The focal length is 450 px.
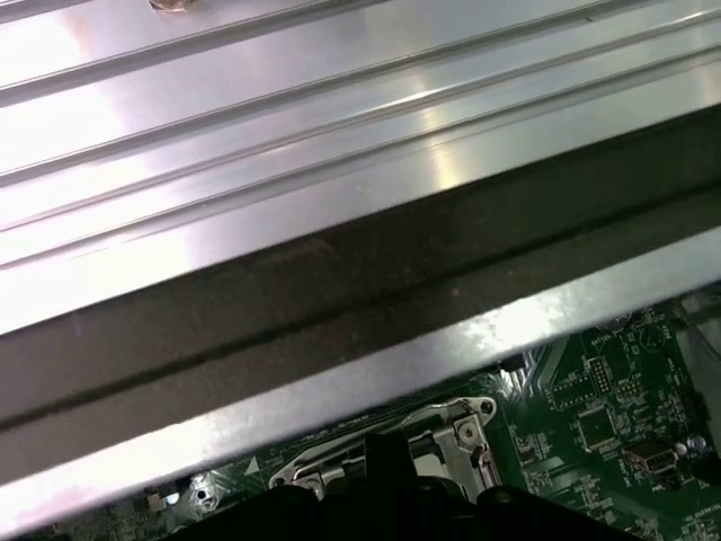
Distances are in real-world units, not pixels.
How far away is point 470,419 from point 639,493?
87 mm

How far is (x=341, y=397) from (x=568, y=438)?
0.19 meters

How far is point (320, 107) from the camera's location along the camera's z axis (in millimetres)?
221

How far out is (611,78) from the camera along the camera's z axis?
0.771 feet

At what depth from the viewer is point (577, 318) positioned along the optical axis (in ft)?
0.15

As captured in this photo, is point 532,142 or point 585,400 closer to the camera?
point 585,400

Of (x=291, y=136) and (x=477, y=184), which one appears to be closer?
(x=477, y=184)

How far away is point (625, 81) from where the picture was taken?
23.6 cm

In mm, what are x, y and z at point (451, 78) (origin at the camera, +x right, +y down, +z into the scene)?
(46, -102, 228)

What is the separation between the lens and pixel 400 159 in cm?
22.5

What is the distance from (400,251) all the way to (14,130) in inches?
9.60

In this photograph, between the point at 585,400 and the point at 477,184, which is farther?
the point at 585,400

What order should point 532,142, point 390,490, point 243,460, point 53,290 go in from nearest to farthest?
point 390,490, point 243,460, point 53,290, point 532,142

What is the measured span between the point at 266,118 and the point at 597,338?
0.19 m

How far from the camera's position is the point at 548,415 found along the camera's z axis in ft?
0.65

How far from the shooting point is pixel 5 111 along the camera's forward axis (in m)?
0.21

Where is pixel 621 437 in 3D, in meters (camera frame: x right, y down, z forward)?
(0.118, 0.073, 0.199)

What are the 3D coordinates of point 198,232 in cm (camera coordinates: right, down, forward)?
(-7.8, -2.1, 21.5)

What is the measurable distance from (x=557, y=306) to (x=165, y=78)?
0.746 ft

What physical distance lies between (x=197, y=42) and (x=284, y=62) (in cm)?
4.3

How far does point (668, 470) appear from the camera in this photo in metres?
0.19

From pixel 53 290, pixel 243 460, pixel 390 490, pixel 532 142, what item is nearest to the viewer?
pixel 390 490

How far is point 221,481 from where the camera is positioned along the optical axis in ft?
0.61
